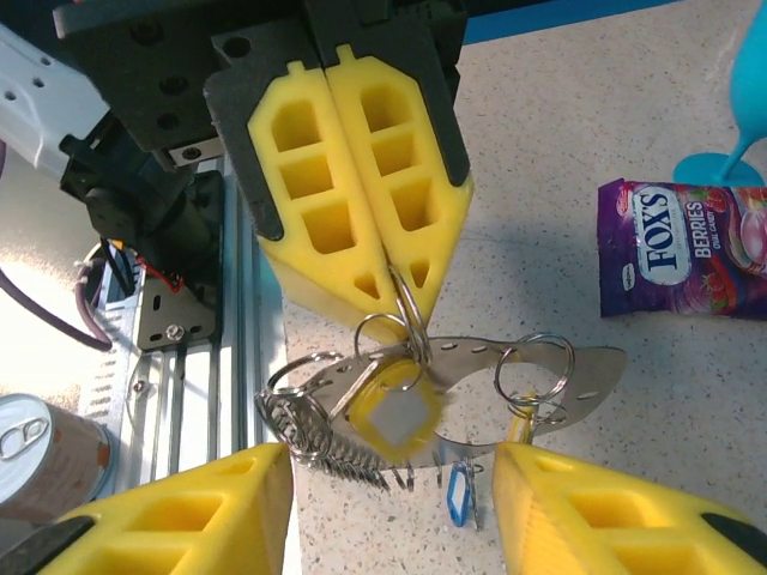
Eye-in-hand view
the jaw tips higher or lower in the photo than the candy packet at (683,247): lower
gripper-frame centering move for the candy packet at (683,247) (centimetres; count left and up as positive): (-22.6, -5.5)
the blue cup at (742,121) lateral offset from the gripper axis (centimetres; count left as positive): -26.9
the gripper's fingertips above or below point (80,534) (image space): above
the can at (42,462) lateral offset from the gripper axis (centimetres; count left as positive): +21.3
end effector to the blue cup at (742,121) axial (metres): 0.307
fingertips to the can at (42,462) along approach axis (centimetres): 14.1
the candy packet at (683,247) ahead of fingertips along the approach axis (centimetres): 26.8
